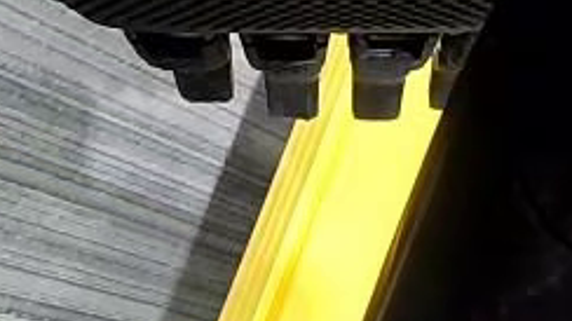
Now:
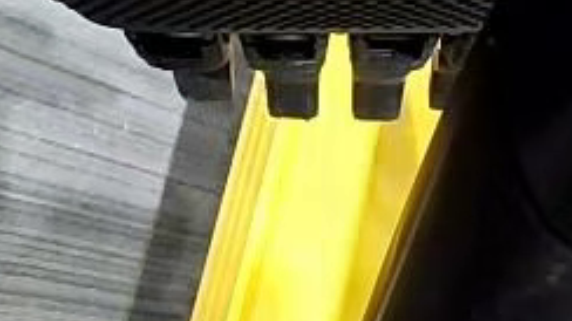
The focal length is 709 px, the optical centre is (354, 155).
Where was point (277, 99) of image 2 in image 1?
on the gripper
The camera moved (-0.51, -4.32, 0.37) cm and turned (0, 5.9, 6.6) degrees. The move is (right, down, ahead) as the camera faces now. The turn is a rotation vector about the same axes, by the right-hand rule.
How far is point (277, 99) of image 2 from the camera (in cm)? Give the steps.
Match in image 1: it moves with the camera, so can't triangulate
Depth by eye ≈ 16.9 cm
